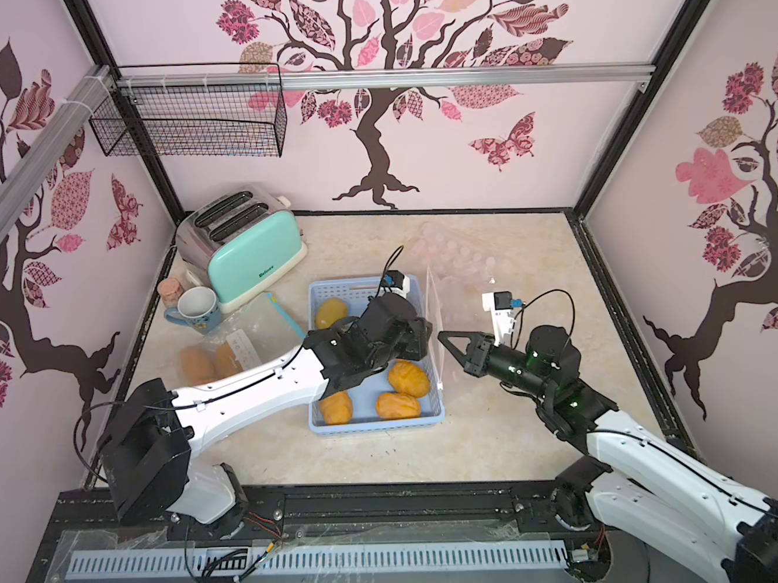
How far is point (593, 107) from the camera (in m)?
1.048
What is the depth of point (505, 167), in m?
1.188
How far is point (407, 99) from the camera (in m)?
1.016
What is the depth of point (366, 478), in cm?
79.7
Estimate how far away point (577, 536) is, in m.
0.722
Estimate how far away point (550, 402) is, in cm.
61.6
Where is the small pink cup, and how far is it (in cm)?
(170, 289), 93.2 cm
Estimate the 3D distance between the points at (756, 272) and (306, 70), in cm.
94.0
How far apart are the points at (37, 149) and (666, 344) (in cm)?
131.0
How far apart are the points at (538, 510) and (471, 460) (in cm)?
13.4
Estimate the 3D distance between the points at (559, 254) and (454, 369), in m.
0.578
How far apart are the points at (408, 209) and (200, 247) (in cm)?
59.4
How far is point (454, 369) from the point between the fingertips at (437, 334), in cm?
6.6
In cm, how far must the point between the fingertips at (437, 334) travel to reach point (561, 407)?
22.7
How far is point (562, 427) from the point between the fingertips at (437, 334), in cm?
24.3
